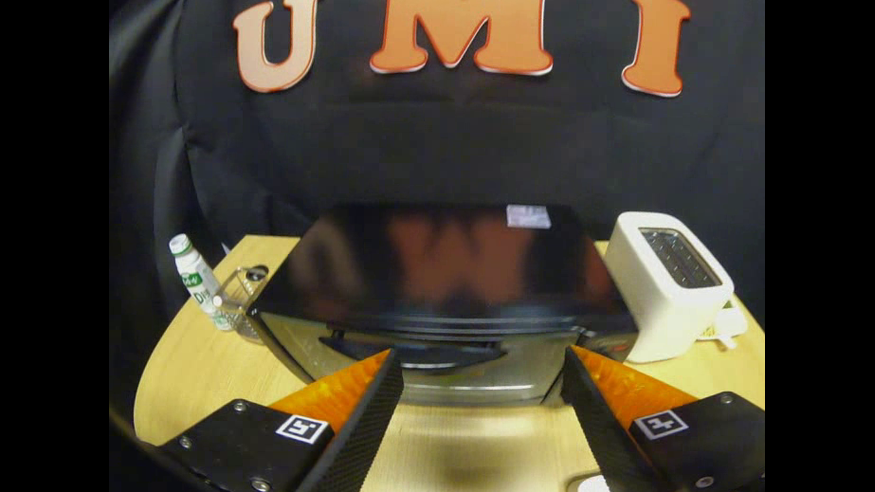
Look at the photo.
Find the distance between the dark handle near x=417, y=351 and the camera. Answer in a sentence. Relative to the camera, the dark handle near x=417, y=351 sits at a depth of 21.3 cm.
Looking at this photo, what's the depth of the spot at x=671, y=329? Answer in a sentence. The image puts the spot at x=671, y=329 at a depth of 27.7 cm.
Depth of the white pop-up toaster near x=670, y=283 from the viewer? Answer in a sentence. The range from the camera to the white pop-up toaster near x=670, y=283 is 26.2 cm.
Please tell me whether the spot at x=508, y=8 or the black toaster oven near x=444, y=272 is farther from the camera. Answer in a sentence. Of the spot at x=508, y=8 and the black toaster oven near x=444, y=272, the camera is farther from the spot at x=508, y=8.
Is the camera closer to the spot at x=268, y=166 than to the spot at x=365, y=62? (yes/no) No.
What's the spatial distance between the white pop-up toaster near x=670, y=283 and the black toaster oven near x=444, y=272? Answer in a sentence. The black toaster oven near x=444, y=272 lies at a distance from the white pop-up toaster near x=670, y=283 of about 24.2 cm.
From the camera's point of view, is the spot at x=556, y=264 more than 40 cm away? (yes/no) No.
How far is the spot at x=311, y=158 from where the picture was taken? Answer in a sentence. The distance between the camera and the spot at x=311, y=158 comes out to 65.2 cm.
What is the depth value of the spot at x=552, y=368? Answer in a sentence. The range from the camera to the spot at x=552, y=368 is 23.2 cm.
